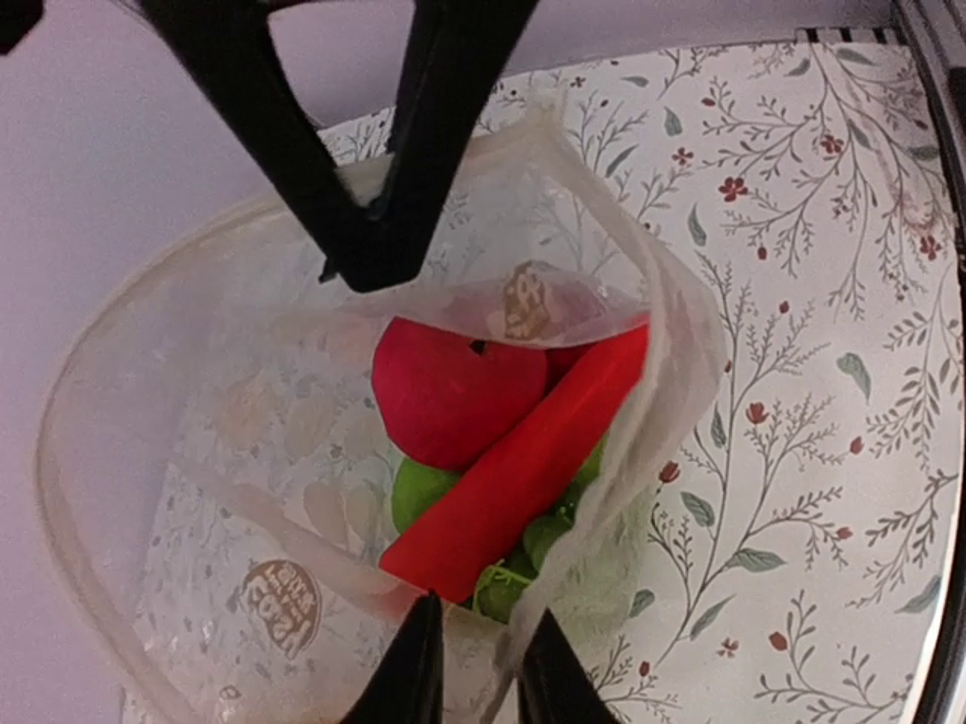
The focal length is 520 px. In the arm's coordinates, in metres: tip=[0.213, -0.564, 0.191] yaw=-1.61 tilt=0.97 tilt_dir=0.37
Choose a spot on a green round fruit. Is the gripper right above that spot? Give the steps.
Green round fruit: pixel (541, 534)
Spot straight below the gripper: (660, 579)
Error right in the picture ~ -0.037 m
Error up in the picture ~ 0.024 m
Picture right, in the arm's axes = (cos(yaw), sin(yaw)) = (cos(-1.61), sin(-1.61)) = (-0.039, -0.999)
Picture up, in the arm's axes = (-sin(yaw), cos(yaw)) = (0.999, -0.039)
Move = error right * picture right + error up * picture up = -0.037 * (-0.039, -0.999) + 0.024 * (0.999, -0.039) = (0.025, 0.036) m
New position = tip + move = (0.213, -0.564) + (0.025, 0.036) = (0.238, -0.528) m
Length of the move = sqrt(0.025**2 + 0.036**2) = 0.044 m
Lined up (within 0.02 m)? 0.044 >= 0.02, so no
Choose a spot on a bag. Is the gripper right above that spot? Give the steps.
Bag: pixel (276, 468)
Spot straight below the gripper: (660, 579)
Error right in the picture ~ -0.313 m
Error up in the picture ~ 0.088 m
Picture right, in the arm's axes = (cos(yaw), sin(yaw)) = (cos(-1.61), sin(-1.61)) = (-0.039, -0.999)
Picture up, in the arm's axes = (-sin(yaw), cos(yaw)) = (0.999, -0.039)
Move = error right * picture right + error up * picture up = -0.313 * (-0.039, -0.999) + 0.088 * (0.999, -0.039) = (0.100, 0.309) m
New position = tip + move = (0.213, -0.564) + (0.100, 0.309) = (0.313, -0.255) m
Length of the move = sqrt(0.100**2 + 0.309**2) = 0.325 m
Lined up (within 0.02 m)? 0.325 >= 0.02, so no
